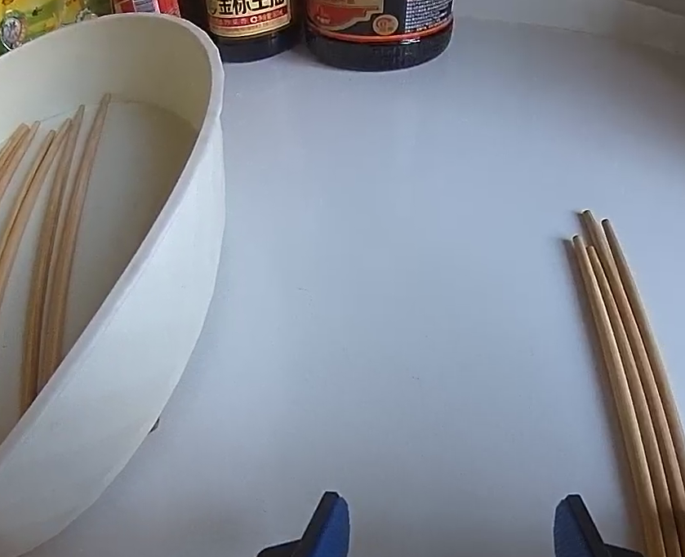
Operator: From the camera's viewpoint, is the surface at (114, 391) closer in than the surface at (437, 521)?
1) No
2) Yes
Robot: 2
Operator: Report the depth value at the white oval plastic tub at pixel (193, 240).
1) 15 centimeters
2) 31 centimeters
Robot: 1
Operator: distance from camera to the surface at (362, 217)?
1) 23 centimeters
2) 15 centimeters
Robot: 1
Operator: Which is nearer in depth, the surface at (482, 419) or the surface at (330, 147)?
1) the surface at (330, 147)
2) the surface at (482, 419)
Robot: 2
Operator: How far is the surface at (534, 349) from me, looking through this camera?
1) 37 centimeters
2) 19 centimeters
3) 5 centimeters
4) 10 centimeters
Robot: 2
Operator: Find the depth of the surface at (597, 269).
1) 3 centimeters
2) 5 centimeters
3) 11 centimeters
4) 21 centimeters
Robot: 4
